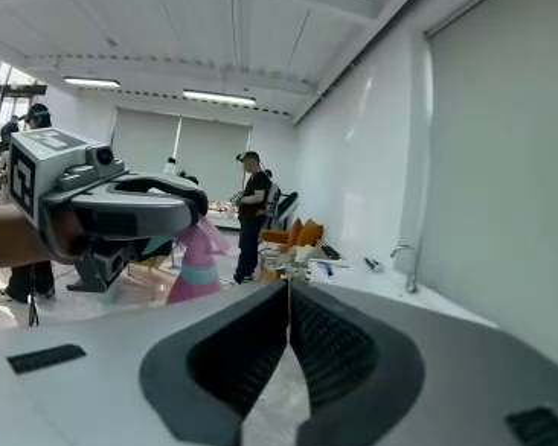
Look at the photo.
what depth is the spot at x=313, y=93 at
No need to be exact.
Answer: 2.9 m
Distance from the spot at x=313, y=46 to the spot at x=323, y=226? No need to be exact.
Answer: 2.1 m
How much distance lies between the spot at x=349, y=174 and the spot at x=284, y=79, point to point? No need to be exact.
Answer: 1.8 m
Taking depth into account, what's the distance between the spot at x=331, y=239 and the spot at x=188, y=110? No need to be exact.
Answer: 3.5 m
